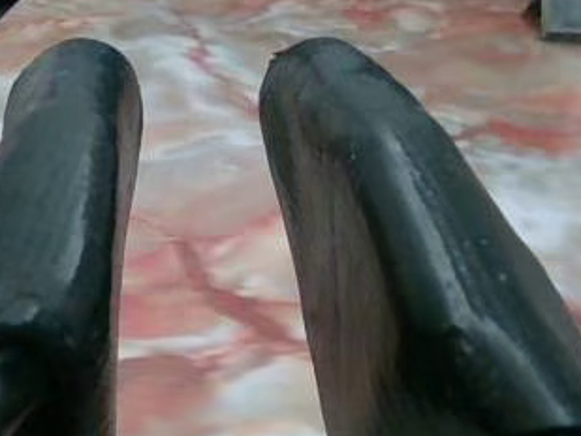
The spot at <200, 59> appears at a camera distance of 60.0 cm.
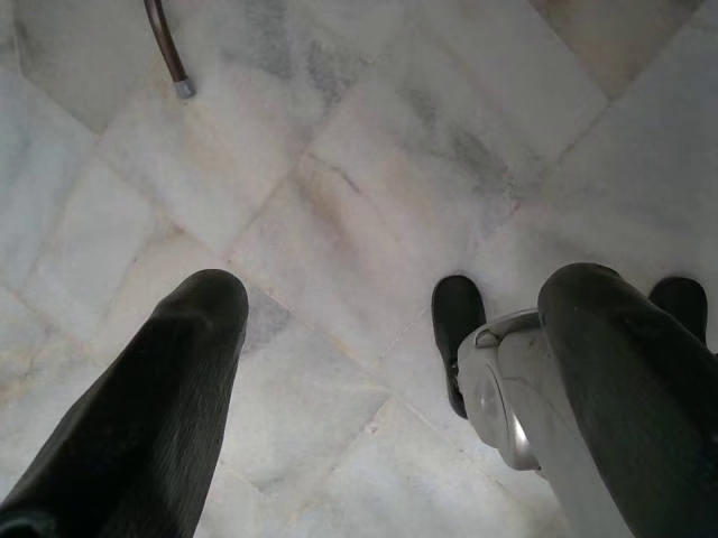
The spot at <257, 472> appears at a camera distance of 65.4 cm.
